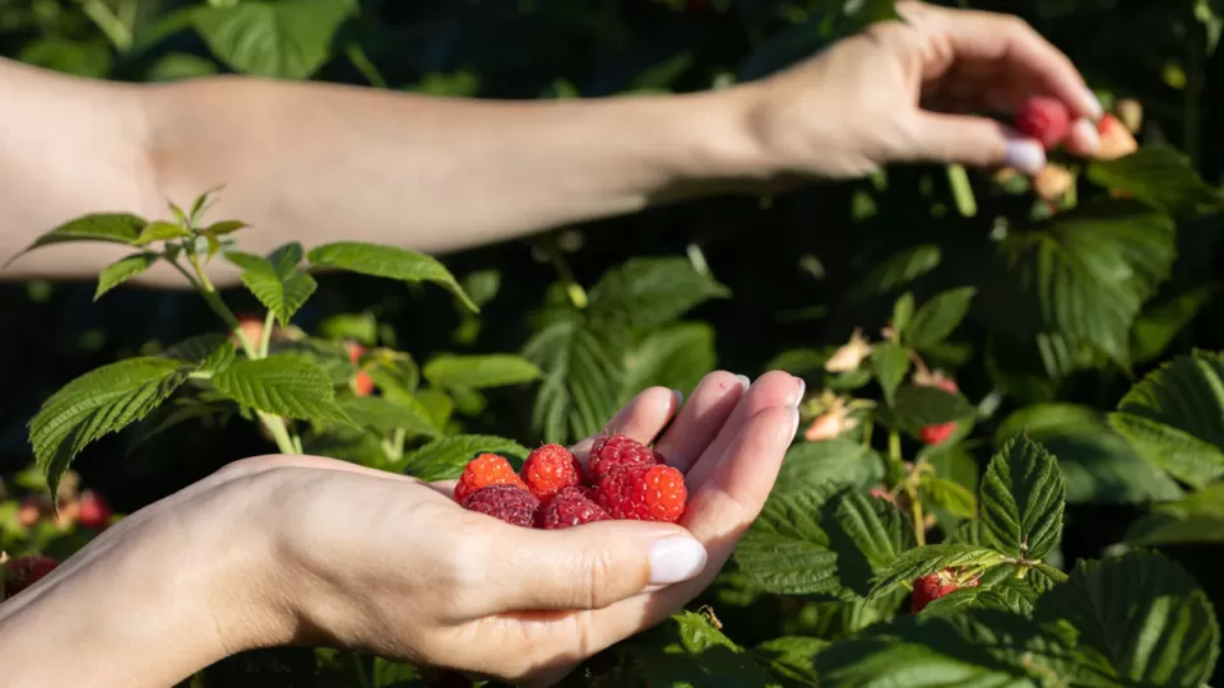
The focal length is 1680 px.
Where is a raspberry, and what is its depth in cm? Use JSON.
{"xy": [644, 493], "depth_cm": 39.4}
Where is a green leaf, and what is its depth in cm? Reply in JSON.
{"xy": [1083, 275], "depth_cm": 52.0}
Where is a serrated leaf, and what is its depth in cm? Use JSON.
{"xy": [1090, 455], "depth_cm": 48.8}
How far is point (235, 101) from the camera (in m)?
0.560
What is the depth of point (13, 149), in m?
0.535
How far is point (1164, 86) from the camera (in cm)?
60.1
